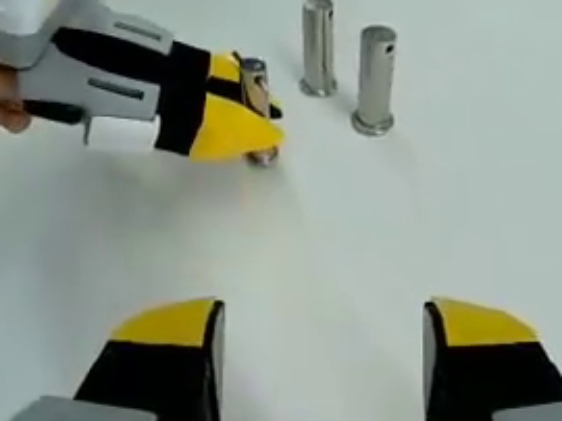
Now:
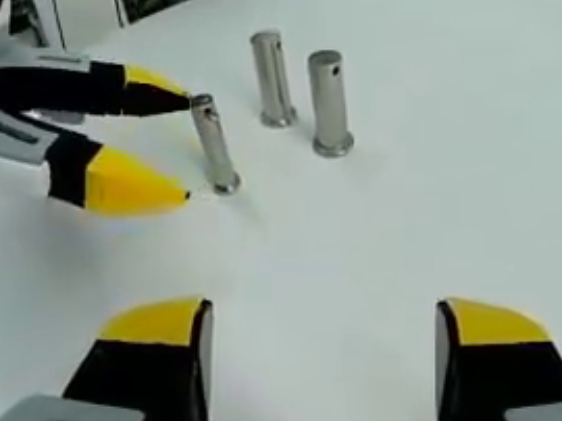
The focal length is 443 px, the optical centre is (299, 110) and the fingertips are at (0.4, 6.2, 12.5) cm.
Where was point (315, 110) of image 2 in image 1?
[360, 85]
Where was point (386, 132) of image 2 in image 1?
[426, 117]
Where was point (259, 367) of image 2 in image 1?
[265, 355]
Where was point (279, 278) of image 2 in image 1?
[307, 260]
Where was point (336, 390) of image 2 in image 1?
[345, 386]
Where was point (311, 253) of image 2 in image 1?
[341, 236]
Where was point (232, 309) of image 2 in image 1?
[254, 290]
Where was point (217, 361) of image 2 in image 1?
[229, 362]
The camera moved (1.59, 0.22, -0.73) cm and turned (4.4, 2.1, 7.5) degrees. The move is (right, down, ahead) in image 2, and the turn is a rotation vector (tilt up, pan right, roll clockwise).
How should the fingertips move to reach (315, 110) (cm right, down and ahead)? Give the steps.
In image 1: (360, 85)
Lens distortion: small
With the camera's turn undone = (360, 85) rotated by (-4.4, -2.1, -7.5) degrees = (342, 112)
Disparity in x = 342 - 315 = 27 px
Pixels from centre = 342 - 299 = 43 px
Depth = (focal length · move right - pixels from centre · move ahead) / disparity = (443 · 1.59 - 43 · (-0.73)) / 27 = (704.37 - (-31.39)) / 27 = 735.76 / 27 = 27.3 cm
Right of the camera = (x - centre x) · depth / focal length = (315 - 299) · 27.3 / 443 = 1.0 cm
Down from the camera = (y - centre y) · depth / focal length = (110 - 110) · 27.3 / 443 = 0.0 cm
From the fingertips = (right, down, depth) - fingertips = (1.0, 0.0, 27.3) - (0.4, 6.2, 12.5) = (0.6, -6.2, 14.8) cm
Between the fingers? no
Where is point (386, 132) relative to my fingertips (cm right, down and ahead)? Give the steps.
In image 1: (426, 117)
Lens distortion: too large to triangulate
Depth ≈ 28.8 cm
Right of the camera = (x - centre x) · depth / focal length = (386 - 299) · 28.8 / 443 = 5.7 cm
Down from the camera = (y - centre y) · depth / focal length = (132 - 110) · 28.8 / 443 = 1.4 cm
From the fingertips = (right, down, depth) - fingertips = (5.7, 1.4, 28.8) - (0.4, 6.2, 12.5) = (5.3, -4.8, 16.3) cm
Between the fingers? no
